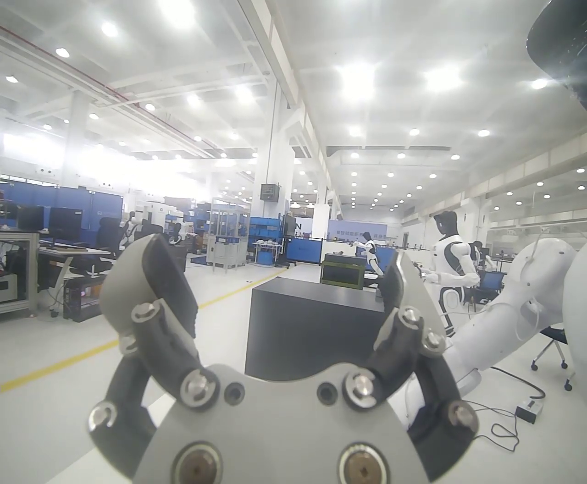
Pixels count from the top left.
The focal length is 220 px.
Input: Calculate the distance from the spot at pixel 309,239 to the spot at pixel 180,212. Answer in feet. Format: JSON
Output: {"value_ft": 13.6}
Input: I need to know which is nearer the camera, the spot at pixel 270,118 or the spot at pixel 498,78. Format: JSON
Output: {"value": "spot at pixel 498,78"}
Input: Is the spot at pixel 166,18 nearer the camera than the spot at pixel 279,225, or is it the reverse? Format: JSON
Output: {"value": "spot at pixel 166,18"}
Input: i need the depth for the spot at pixel 180,212
Answer in feet. Format: JSON
Output: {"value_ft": 17.7}
Input: Is the spot at pixel 380,142 more than 32 feet from where the picture was taken? Format: JSON
Output: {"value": false}
Input: distance camera the spot at pixel 309,239
Answer in feet. Format: JSON
Output: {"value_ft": 25.1}
Input: how far between the spot at pixel 270,118 and the spot at pixel 498,78
Answer in feet. Format: JSON
Output: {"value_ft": 18.7}
